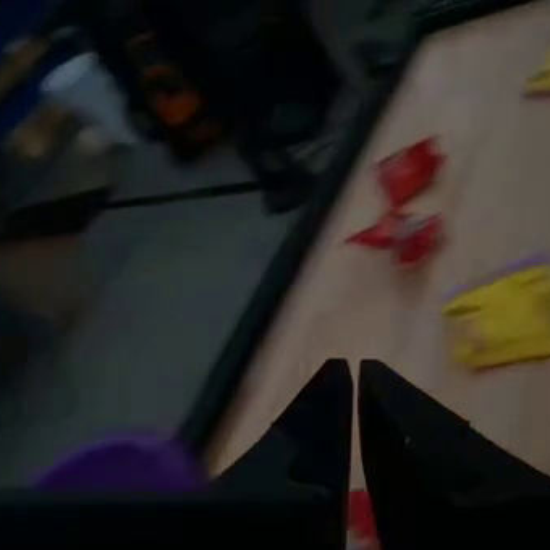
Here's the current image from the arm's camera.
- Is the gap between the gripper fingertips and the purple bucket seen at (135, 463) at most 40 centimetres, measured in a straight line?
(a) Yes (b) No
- a
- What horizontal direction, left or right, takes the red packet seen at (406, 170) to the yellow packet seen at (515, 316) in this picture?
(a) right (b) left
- a
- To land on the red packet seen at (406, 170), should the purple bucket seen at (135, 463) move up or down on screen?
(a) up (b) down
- a
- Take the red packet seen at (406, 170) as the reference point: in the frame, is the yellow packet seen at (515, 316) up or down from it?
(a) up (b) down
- b
